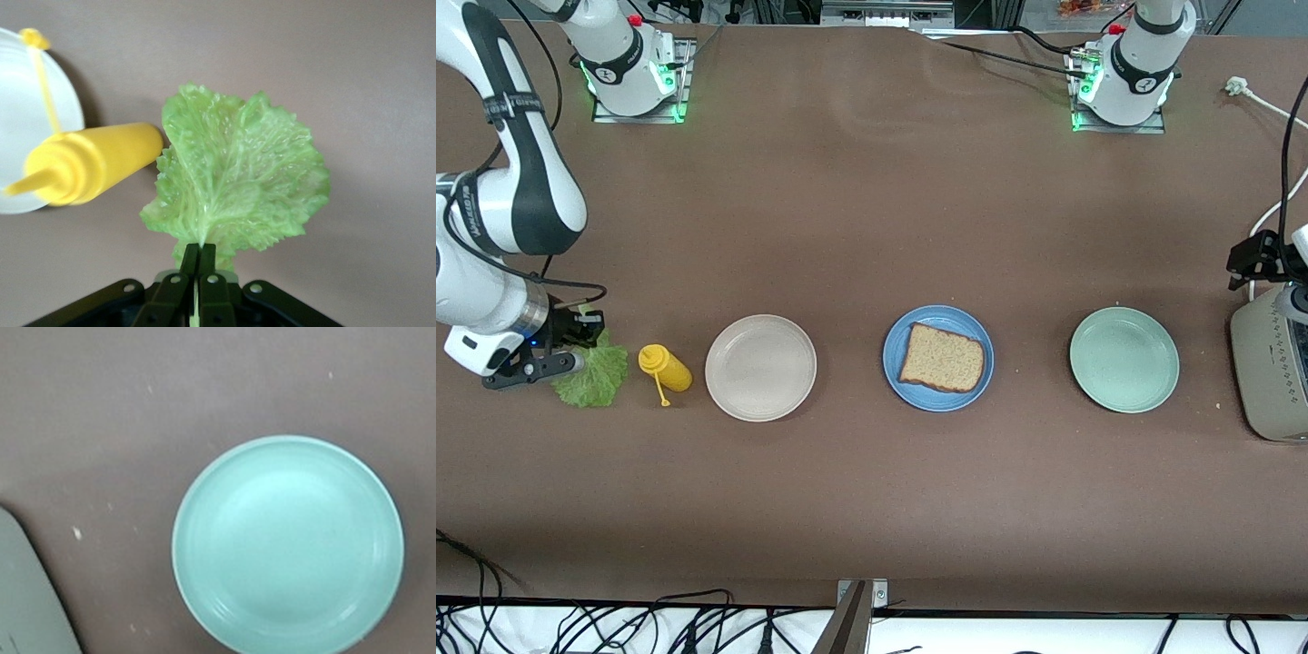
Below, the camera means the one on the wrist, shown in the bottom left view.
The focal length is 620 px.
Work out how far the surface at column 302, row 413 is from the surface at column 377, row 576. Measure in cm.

15.7 centimetres

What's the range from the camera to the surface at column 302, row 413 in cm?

54.1 centimetres

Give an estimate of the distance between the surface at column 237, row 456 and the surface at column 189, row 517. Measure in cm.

6.7 centimetres

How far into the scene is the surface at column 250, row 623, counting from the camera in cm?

55.2 centimetres

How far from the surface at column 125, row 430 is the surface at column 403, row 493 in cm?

25.1 centimetres

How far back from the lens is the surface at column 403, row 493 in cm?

54.0 centimetres

